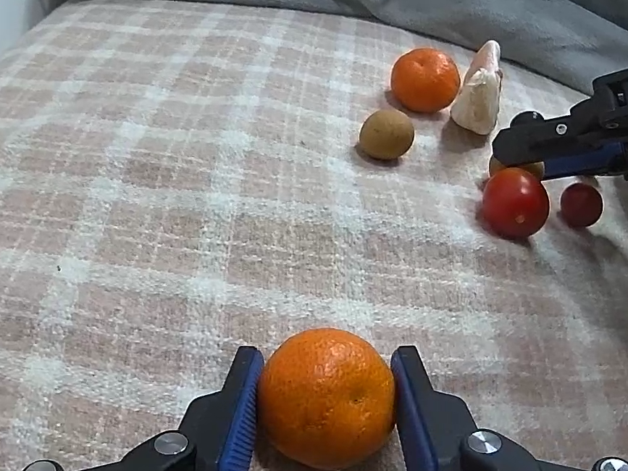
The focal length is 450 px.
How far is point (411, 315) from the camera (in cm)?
15.2
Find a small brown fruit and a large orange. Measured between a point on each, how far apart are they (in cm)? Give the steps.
Small brown fruit: pixel (386, 133), depth ≈ 20.3 cm
Large orange: pixel (326, 391), depth ≈ 9.6 cm
Offset in the image plane ≈ 8.9 cm
Depth offset = 20.3 - 9.6 = 10.7 cm
Total distance = √(offset in the image plane² + depth offset²) = √(8.9² + 10.7²) = 13.9 cm
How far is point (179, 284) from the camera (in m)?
0.14
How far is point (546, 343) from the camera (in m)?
0.16
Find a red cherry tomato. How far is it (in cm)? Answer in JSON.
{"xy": [515, 202], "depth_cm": 18.0}
